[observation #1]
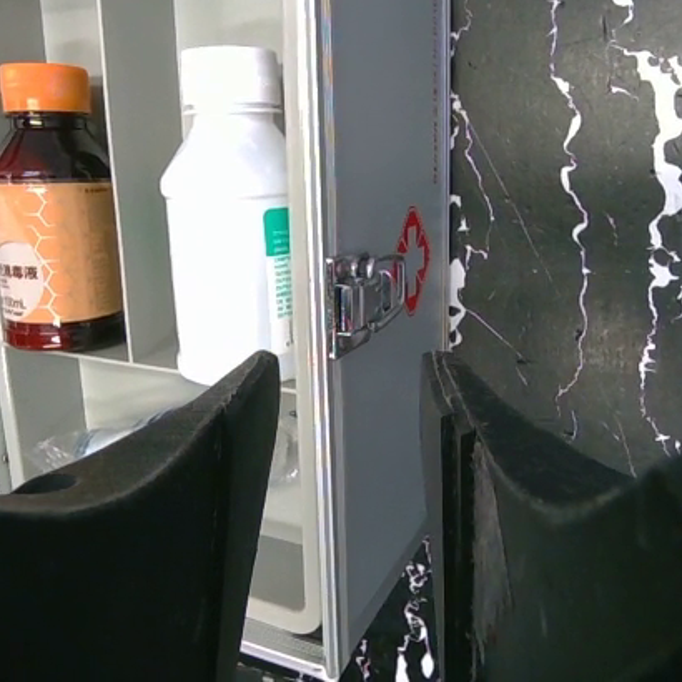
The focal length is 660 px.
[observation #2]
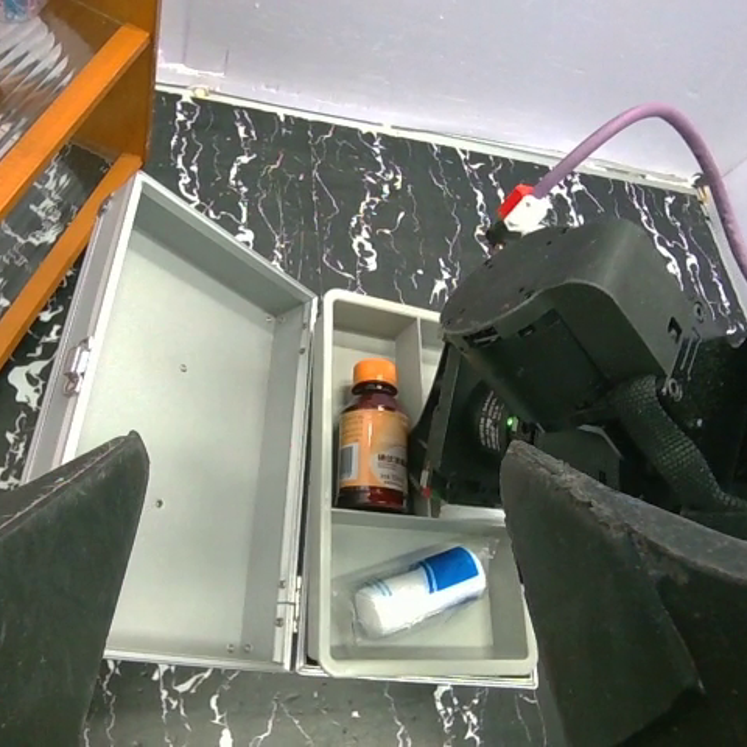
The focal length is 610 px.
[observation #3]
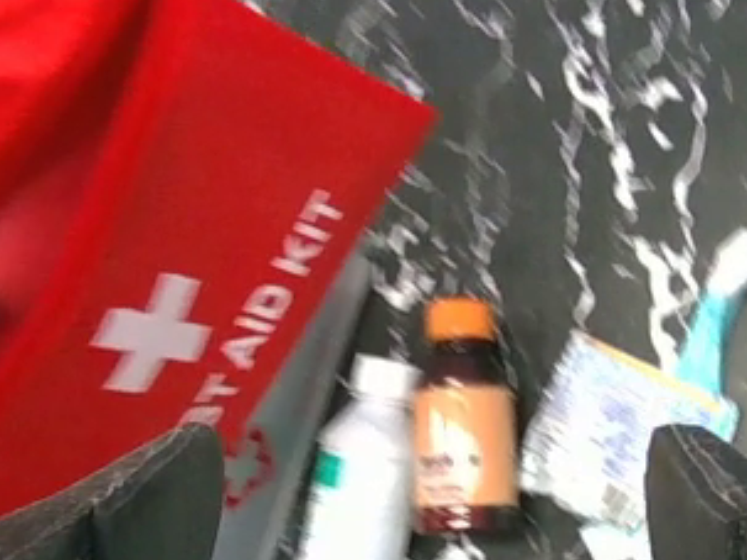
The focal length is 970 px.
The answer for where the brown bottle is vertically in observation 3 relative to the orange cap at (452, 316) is down.
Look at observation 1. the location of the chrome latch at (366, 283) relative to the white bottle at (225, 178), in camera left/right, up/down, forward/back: 1.6 in right, 1.2 in down and 0.5 in forward
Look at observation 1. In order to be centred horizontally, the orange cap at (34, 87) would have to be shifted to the right.
